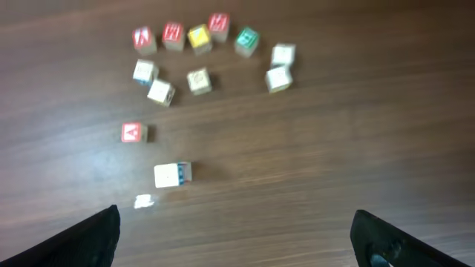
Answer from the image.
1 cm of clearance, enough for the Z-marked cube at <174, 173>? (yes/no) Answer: no
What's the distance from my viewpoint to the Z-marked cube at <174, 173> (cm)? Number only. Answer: 32.5
